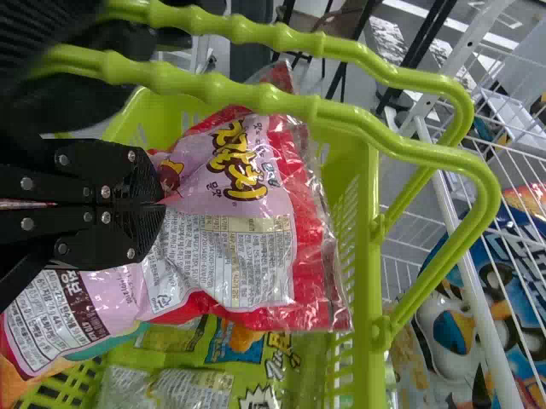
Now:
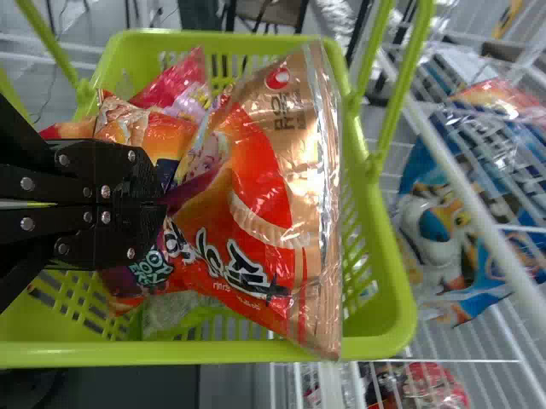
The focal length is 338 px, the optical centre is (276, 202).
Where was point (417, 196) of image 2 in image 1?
[439, 292]
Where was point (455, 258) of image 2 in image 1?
[469, 379]
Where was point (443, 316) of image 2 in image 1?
out of view
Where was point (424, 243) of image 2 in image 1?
[436, 347]
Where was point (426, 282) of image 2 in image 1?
[432, 392]
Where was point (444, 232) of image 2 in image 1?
[460, 343]
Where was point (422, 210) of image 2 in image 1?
[441, 310]
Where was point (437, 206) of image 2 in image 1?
[458, 312]
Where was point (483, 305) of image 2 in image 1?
out of view
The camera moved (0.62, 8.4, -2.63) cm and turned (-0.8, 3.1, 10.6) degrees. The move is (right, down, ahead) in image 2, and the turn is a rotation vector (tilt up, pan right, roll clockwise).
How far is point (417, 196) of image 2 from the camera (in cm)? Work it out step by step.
In image 1: (439, 292)
Lens distortion: small
Without the rotation = (439, 292) rotated by (0.8, -3.1, -10.6) degrees = (429, 256)
Disparity in y = 256 - 196 = 60 px
Pixels from centre = 256 - 202 = 54 px
Depth = (focal length · move down - pixels from centre · move ahead) / disparity = (338 · 8.4 - 54 · (-2.63)) / 60 = (2839.2 - (-142.02)) / 60 = 2981.22 / 60 = 49.7 cm
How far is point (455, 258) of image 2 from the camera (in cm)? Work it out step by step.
In image 1: (469, 379)
Lens distortion: small
Without the rotation = (469, 379) rotated by (0.8, -3.1, -10.6) degrees = (472, 332)
Disparity in y = 332 - 258 = 74 px
Pixels from centre = 332 - 202 = 130 px
Depth = (focal length · move down - pixels from centre · move ahead) / disparity = (338 · 8.4 - 130 · (-2.63)) / 74 = (2839.2 - (-341.9)) / 74 = 3181.1 / 74 = 43.0 cm
